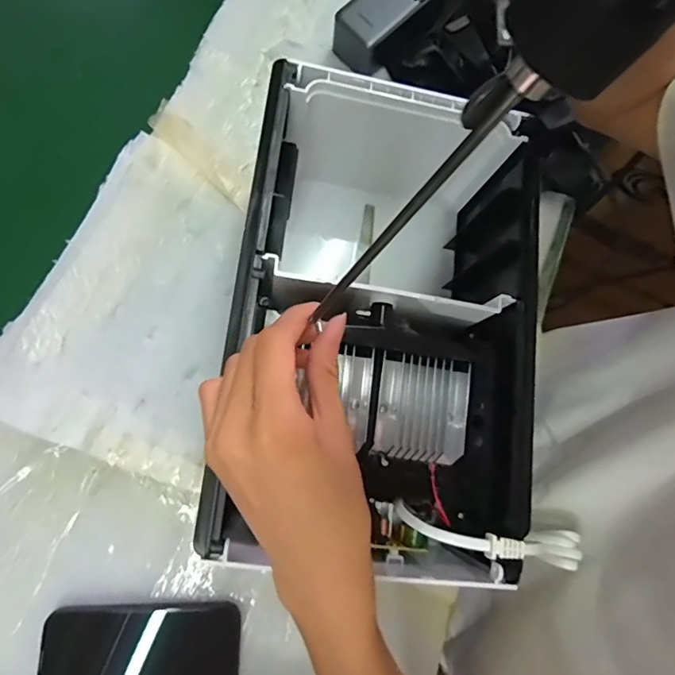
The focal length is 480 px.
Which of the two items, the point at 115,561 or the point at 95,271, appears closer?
the point at 115,561

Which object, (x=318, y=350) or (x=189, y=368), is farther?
(x=189, y=368)

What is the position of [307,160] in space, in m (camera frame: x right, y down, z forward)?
(-0.028, -0.168, 0.459)

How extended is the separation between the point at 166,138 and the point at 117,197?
7.4cm

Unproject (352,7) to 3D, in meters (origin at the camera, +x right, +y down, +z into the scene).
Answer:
(0.016, -0.331, 0.485)

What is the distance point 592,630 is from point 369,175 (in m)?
0.421

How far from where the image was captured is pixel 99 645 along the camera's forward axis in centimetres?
38.0

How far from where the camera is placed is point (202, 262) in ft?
1.509

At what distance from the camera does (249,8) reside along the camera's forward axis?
0.523 m

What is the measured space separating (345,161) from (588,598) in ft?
1.364

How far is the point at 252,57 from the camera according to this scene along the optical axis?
51.3cm

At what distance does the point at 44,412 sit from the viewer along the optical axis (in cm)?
39.8

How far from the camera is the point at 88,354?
41.9cm

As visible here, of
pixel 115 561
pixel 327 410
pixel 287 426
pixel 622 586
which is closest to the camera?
pixel 287 426

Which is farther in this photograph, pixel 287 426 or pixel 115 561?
pixel 115 561

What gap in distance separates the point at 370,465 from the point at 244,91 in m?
0.402

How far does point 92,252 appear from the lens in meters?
0.441

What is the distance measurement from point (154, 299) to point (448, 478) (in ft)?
0.987

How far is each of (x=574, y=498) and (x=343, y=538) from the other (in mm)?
248

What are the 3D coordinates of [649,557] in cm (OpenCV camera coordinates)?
(19.9, 14.0, 30.7)

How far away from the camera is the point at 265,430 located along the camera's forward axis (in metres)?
0.200

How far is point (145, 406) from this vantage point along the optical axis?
1.387 feet

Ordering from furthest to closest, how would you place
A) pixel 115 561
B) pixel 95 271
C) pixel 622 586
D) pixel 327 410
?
pixel 95 271, pixel 115 561, pixel 622 586, pixel 327 410
